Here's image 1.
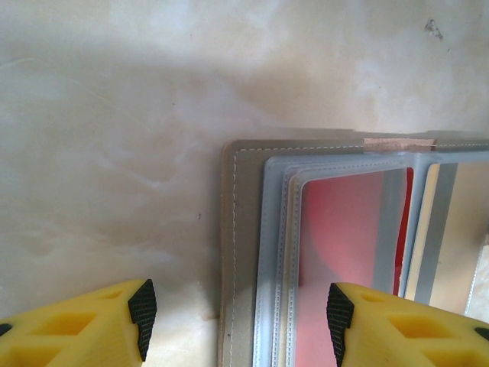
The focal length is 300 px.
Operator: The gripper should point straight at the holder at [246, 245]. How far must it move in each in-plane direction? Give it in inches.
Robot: 0.1 in to the right, then 0.4 in up
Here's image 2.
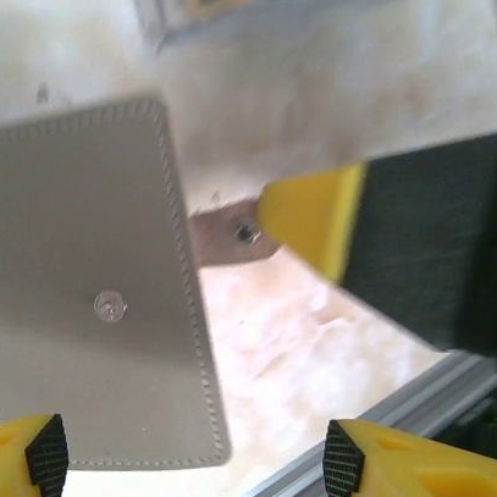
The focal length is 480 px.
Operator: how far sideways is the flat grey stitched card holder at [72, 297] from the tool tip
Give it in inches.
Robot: 1.4 in to the left
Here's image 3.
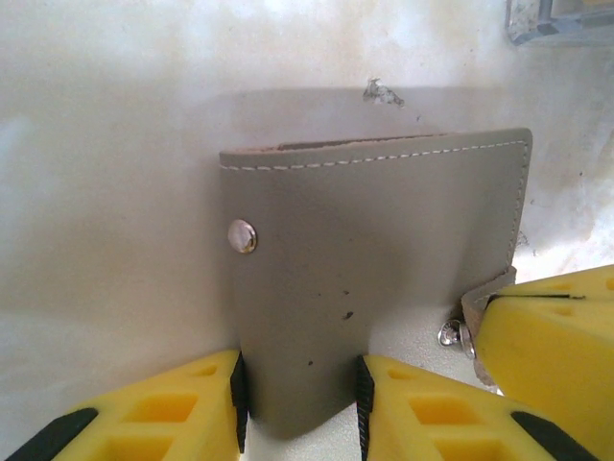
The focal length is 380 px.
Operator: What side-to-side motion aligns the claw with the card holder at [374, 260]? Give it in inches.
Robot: 0.6 in to the right
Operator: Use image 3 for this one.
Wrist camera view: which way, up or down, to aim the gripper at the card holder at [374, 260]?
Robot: Up
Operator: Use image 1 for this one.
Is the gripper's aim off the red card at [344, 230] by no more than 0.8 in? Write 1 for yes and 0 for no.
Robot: 0
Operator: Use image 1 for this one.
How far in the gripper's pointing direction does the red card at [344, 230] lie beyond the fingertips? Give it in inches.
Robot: 0.8 in
